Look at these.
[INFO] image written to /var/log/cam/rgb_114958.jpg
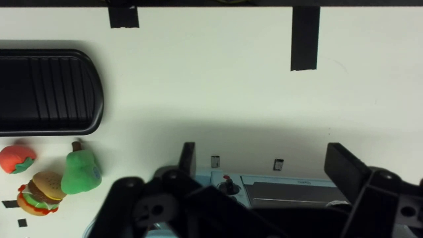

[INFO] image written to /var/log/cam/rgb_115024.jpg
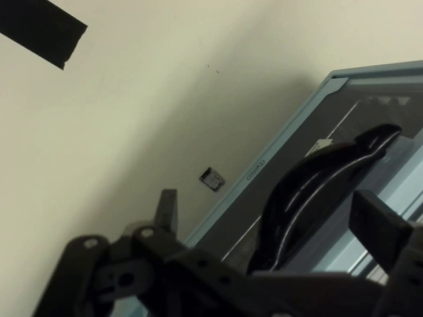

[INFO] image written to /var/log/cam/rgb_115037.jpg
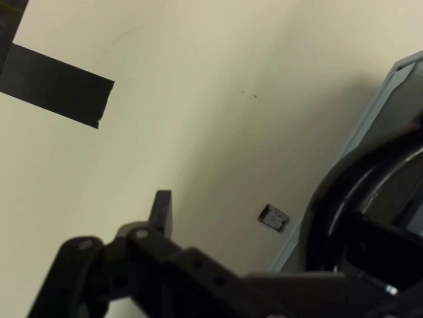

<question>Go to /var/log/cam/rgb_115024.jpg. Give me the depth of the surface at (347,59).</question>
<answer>about 0.387 m</answer>
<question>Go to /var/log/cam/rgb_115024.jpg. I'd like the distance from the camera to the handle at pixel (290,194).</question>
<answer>about 0.199 m</answer>
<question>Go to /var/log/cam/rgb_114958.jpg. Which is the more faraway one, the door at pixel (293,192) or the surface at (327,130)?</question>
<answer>the surface at (327,130)</answer>
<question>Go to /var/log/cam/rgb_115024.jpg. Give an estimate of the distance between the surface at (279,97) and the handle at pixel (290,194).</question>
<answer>about 0.202 m</answer>
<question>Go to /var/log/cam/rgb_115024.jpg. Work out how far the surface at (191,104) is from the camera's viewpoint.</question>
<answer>about 0.356 m</answer>
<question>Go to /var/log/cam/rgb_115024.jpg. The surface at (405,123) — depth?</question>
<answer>about 0.219 m</answer>
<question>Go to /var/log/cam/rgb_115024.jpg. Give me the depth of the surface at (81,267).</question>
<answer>about 0.095 m</answer>
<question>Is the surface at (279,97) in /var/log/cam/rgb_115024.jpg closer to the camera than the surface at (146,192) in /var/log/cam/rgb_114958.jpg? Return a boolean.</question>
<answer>false</answer>
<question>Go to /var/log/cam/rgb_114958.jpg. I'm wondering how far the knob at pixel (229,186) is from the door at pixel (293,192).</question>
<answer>about 0.116 m</answer>
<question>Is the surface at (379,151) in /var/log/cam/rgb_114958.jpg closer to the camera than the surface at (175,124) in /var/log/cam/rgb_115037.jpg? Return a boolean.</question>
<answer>false</answer>
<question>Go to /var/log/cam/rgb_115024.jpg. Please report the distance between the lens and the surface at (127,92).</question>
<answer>about 0.338 m</answer>
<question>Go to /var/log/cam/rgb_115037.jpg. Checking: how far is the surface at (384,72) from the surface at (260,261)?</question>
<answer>about 0.219 m</answer>
